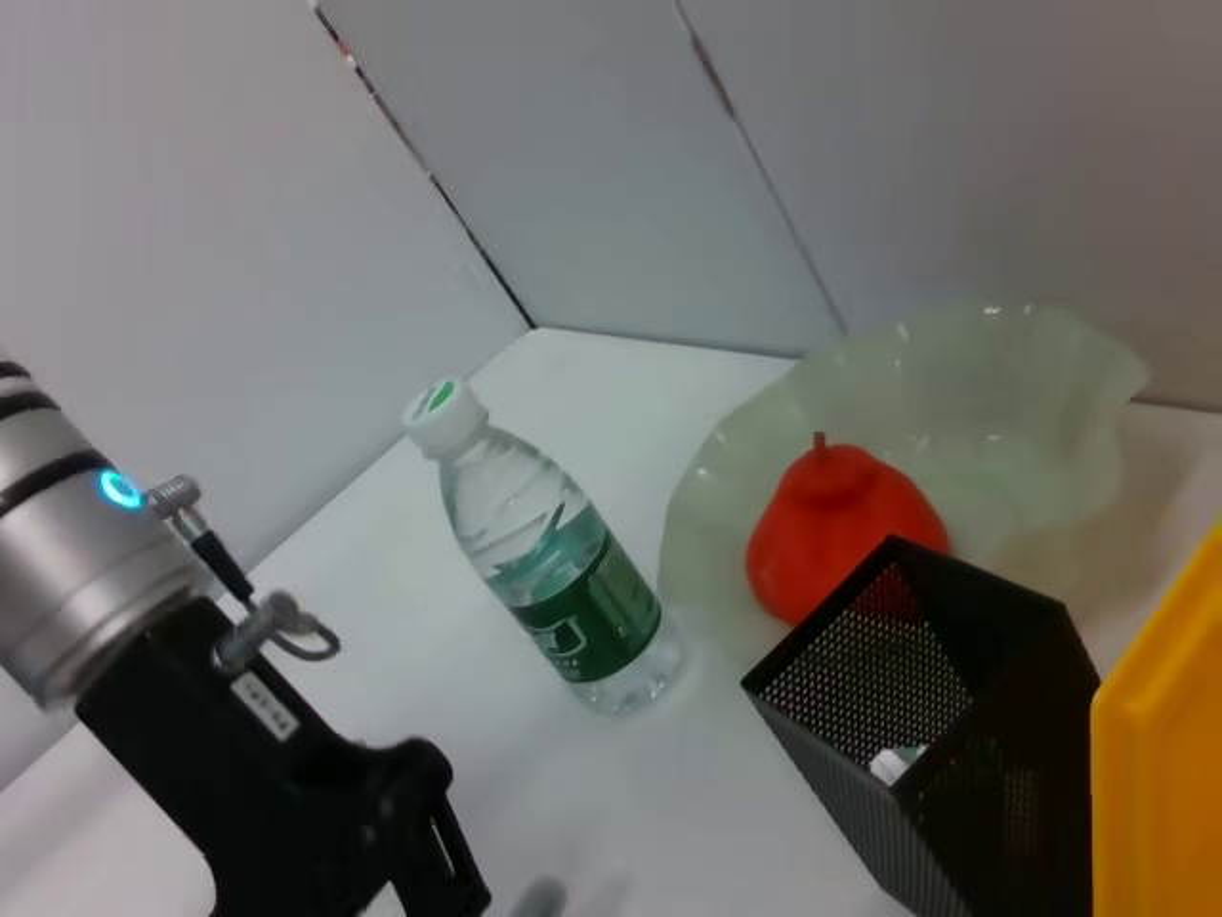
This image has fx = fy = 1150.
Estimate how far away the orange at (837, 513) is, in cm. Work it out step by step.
True size: about 7.8 cm
Opposite edges: (747, 557), (911, 479)
Size in the image = sqrt((911 - 747)^2 + (557 - 479)^2) = 182 px
Depth = focal length * true size / size in the image = 1150 * 7.8 / 182 = 49.3 cm
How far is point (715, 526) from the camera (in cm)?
55.6
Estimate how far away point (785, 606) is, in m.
0.491
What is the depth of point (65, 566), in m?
0.354
